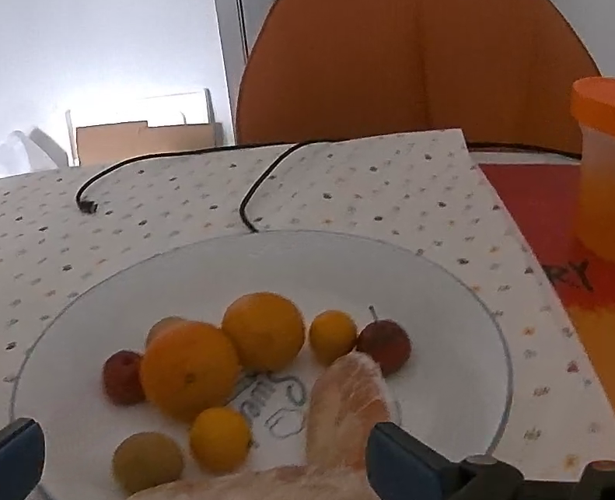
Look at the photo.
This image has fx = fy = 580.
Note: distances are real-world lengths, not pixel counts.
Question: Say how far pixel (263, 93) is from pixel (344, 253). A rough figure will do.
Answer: 42 cm.

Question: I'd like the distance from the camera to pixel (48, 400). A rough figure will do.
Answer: 22 cm.

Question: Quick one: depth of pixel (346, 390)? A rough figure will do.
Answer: 23 cm.

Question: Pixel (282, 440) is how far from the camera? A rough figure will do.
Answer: 23 cm.

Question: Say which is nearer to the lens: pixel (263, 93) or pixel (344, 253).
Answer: Pixel (344, 253).

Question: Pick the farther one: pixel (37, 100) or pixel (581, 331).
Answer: Pixel (37, 100).

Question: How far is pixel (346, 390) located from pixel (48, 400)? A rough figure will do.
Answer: 13 cm.

